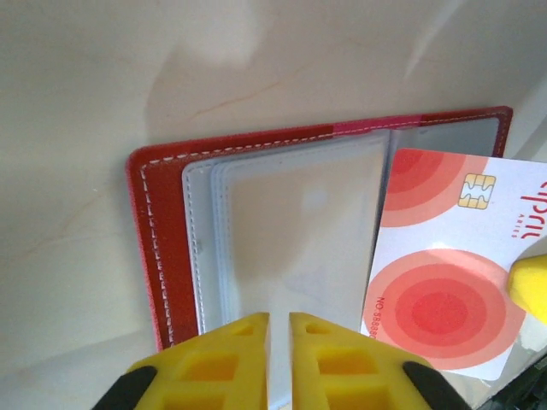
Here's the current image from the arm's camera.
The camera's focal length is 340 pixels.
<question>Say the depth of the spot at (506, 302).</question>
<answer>12.1cm</answer>
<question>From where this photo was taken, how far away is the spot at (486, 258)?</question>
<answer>11.9cm</answer>
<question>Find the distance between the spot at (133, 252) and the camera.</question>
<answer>8.6cm</answer>
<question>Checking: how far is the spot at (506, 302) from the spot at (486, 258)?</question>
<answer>1.9cm</answer>
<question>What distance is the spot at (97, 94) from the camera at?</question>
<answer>7.0cm</answer>
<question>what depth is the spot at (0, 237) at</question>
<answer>7.0cm</answer>
